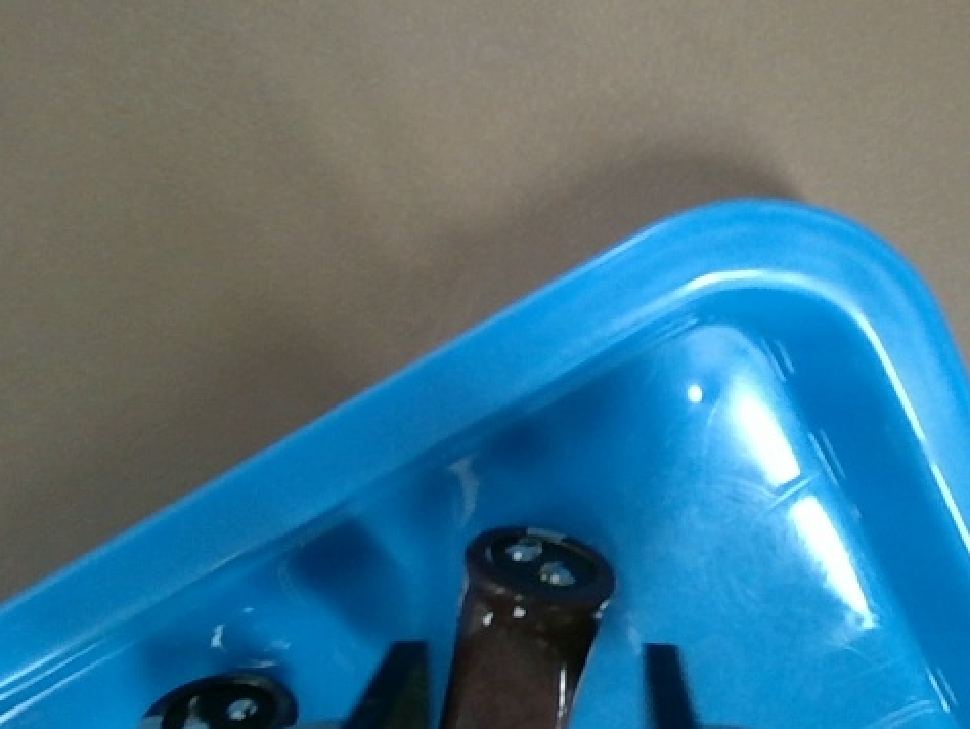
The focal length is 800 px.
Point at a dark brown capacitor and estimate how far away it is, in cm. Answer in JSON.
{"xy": [512, 703], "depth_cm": 14.4}
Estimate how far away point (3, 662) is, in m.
0.136
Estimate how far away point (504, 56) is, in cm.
14.2
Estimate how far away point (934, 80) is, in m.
0.147
